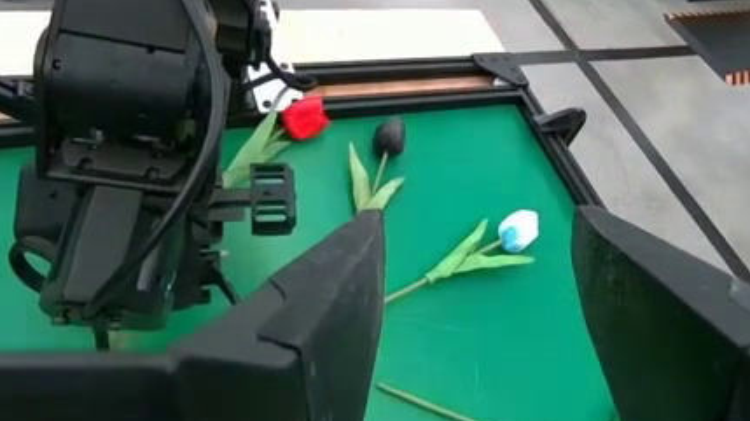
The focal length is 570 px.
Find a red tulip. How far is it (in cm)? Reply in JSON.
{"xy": [303, 117], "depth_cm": 58.4}
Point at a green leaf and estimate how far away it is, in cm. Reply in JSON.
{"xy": [446, 268], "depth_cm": 53.2}
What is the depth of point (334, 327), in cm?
6.9
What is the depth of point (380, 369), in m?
0.467
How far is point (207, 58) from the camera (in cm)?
26.9
